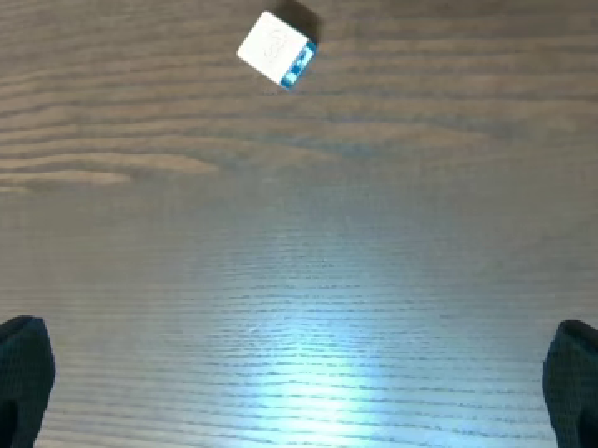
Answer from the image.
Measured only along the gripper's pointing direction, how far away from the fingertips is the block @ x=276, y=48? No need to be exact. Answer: Approx. 9 inches.
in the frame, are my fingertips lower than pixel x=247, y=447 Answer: No.
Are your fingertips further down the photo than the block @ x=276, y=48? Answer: Yes.
